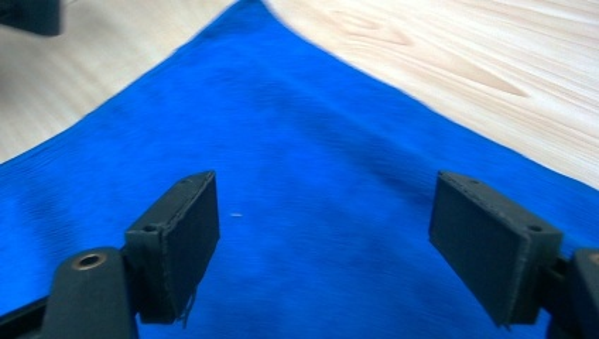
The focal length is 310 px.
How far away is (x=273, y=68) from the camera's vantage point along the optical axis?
0.625ft

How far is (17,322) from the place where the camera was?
0.05 m

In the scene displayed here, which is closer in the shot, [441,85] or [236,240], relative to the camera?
[236,240]

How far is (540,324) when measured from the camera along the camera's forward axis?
9.6 cm

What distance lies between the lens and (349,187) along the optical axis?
147 mm

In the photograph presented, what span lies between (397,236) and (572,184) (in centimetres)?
8.5

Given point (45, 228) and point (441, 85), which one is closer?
point (45, 228)

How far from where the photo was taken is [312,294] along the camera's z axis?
12.5 cm

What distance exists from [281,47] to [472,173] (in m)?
0.14

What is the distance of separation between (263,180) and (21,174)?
5.37 inches

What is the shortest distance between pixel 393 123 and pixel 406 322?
9.6cm

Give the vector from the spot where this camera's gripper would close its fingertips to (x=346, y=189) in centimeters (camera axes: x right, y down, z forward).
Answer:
(1.4, 0.3, 3.4)

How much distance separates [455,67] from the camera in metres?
0.18

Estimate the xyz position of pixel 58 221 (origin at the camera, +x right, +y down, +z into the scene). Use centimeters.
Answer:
(-12.1, 2.6, 15.3)

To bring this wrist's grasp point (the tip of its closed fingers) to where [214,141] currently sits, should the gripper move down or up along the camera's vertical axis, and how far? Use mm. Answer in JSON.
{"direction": "up", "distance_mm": 21}

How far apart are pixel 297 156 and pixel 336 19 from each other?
0.12 m

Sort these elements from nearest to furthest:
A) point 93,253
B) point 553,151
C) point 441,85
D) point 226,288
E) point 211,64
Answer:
point 93,253
point 226,288
point 553,151
point 441,85
point 211,64

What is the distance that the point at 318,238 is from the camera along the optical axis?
13.6 centimetres

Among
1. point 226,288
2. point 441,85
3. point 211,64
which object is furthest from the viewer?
point 211,64

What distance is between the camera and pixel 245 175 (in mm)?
155

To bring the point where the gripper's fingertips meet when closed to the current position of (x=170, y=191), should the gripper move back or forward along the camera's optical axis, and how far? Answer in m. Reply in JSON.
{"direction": "back", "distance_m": 0.030}

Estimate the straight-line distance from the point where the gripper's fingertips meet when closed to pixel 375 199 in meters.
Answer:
0.04

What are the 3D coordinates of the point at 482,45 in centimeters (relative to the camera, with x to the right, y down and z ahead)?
(11.4, -7.6, 18.9)

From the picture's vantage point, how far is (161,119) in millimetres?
180

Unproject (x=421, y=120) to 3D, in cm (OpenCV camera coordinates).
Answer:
(6.5, -2.6, 16.3)

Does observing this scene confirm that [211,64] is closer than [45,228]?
No

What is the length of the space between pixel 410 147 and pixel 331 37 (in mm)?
98
